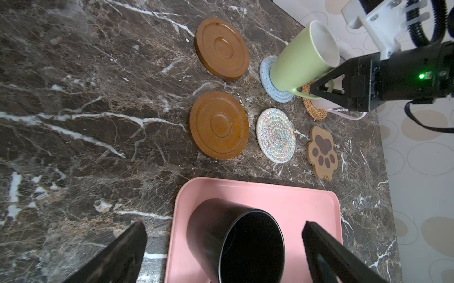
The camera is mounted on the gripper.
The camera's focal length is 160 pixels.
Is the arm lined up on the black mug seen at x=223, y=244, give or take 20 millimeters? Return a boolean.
False
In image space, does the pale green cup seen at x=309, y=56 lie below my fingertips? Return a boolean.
False.
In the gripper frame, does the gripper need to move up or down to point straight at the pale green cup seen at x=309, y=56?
Go up.
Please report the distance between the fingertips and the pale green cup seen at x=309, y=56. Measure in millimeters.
My estimate: 277 millimeters.
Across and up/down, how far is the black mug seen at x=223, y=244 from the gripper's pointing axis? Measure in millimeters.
To center the black mug seen at x=223, y=244 on the tool axis, the gripper moves 2 millimeters to the left and 48 millimeters down.
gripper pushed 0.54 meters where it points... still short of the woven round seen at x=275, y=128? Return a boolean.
False
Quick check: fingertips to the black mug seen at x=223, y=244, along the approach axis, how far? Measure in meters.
Looks like 0.023 meters.
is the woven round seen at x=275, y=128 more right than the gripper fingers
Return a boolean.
True
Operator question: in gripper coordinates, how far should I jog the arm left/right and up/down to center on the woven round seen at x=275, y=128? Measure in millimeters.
You'd move 103 millimeters to the right and 36 millimeters down.
